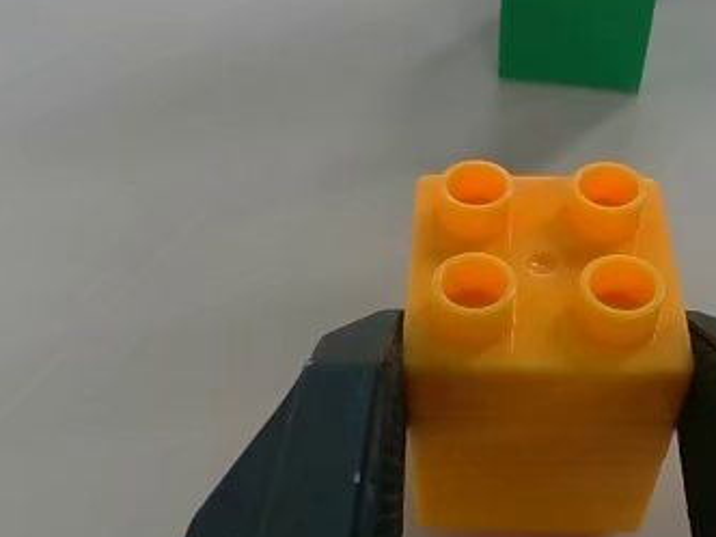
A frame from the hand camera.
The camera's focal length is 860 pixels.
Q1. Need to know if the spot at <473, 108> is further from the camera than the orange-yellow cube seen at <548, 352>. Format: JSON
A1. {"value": true}

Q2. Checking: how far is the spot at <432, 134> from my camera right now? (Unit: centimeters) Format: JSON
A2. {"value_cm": 18.4}

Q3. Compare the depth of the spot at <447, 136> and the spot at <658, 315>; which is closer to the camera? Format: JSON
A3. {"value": "spot at <658, 315>"}

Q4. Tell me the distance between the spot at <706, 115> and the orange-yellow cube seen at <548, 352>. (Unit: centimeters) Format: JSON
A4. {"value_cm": 11.4}

